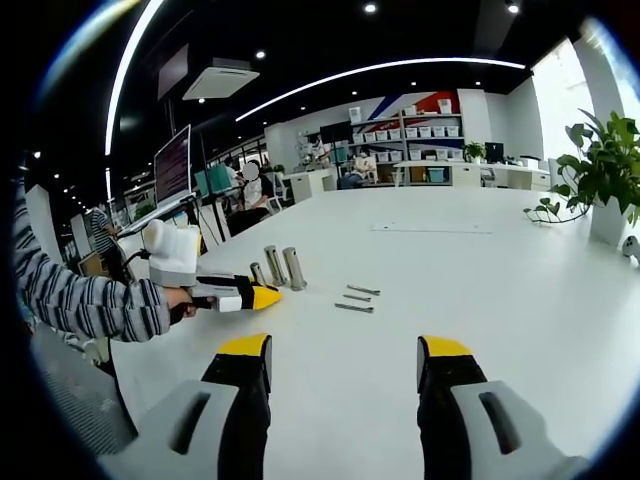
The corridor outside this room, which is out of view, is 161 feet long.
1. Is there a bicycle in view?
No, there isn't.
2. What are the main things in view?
Metal pins, a table, grippers, a plant, shelves, a screen and people.
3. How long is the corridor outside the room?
The corridor is 161 feet long.
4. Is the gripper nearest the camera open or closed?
The gripper is open.
5. Depth of the point at (405, 112) from the viewer?
423cm.
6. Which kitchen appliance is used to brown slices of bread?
A toaster.
